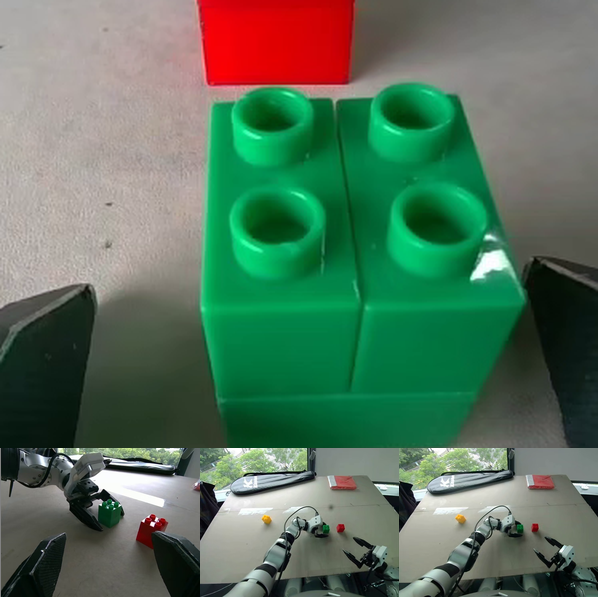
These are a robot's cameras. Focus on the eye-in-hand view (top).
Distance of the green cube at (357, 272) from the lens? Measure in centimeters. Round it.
Approximately 7 cm.
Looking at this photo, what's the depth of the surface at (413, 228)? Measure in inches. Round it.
Approximately 3 in.
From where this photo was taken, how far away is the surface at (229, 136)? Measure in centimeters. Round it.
Approximately 8 cm.
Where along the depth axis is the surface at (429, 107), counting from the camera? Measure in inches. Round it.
Approximately 3 in.
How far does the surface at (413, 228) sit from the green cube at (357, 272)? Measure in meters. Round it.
Approximately 0.01 m.
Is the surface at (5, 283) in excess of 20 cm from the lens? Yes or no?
No.
